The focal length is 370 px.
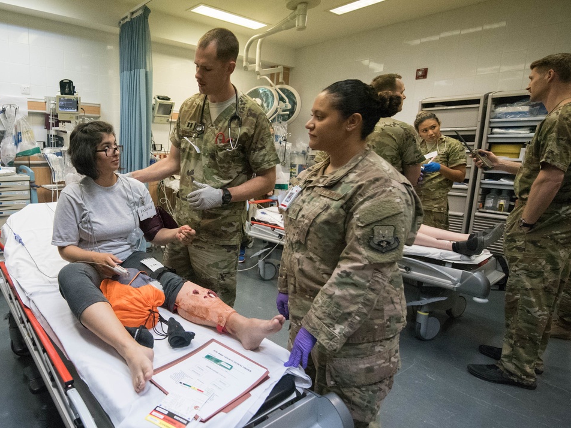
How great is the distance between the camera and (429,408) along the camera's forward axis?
201 cm

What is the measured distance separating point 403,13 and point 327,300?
4779 mm

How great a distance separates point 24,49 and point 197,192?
3776 mm

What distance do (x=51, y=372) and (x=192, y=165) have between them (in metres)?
1.06

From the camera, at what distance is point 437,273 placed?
2.58 m

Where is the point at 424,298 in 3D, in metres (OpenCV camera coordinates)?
(1.02, 0.62, 2.71)

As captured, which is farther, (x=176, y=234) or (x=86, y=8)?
(x=86, y=8)

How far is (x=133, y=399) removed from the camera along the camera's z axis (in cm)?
110

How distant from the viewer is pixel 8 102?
3.91 metres

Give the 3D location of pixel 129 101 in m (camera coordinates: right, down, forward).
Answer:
(-1.86, -1.35, 4.39)

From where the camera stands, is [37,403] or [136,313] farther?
[37,403]

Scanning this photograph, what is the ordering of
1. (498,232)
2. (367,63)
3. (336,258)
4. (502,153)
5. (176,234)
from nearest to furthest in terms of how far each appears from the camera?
(336,258) → (176,234) → (498,232) → (502,153) → (367,63)

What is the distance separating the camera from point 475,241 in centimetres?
241

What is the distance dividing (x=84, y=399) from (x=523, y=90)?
15.0 ft

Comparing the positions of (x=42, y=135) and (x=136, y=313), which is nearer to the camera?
(x=136, y=313)

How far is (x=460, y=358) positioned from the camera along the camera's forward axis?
99.3 inches

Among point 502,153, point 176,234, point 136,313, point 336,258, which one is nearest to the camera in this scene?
point 336,258

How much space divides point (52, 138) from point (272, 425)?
14.0 feet

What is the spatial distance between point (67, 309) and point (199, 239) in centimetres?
65

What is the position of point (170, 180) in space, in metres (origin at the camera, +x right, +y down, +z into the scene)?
(-1.46, -0.43, 4.65)

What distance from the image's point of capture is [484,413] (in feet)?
6.47

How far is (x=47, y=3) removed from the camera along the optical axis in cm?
388

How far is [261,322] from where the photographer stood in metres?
1.33
